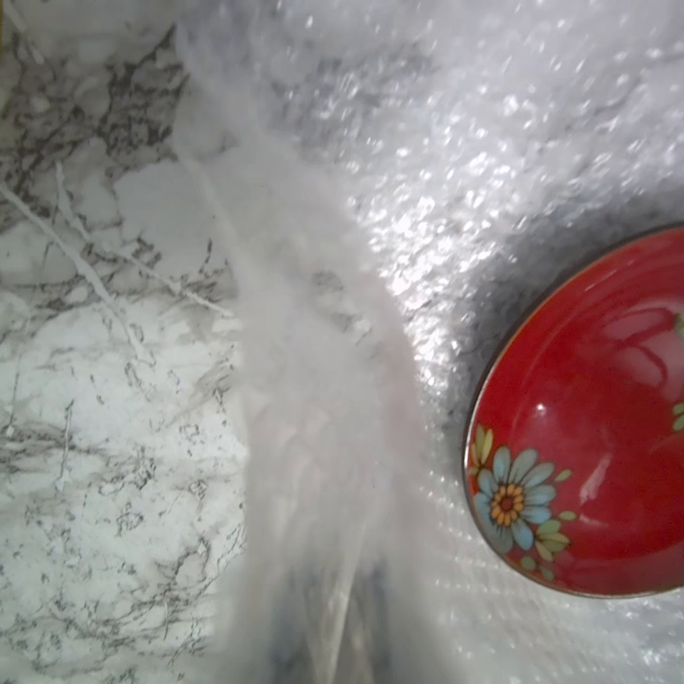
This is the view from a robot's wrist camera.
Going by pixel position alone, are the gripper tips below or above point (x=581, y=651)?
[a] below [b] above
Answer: b
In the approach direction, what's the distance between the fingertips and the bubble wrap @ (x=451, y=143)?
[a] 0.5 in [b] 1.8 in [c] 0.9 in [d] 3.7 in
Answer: d
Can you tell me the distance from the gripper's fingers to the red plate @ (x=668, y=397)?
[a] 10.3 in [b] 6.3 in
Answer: b
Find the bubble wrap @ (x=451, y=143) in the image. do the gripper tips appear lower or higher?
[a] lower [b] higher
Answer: a
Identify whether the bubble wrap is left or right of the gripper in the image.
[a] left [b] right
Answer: b
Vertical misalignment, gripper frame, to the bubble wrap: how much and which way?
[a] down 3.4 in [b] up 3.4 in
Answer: b
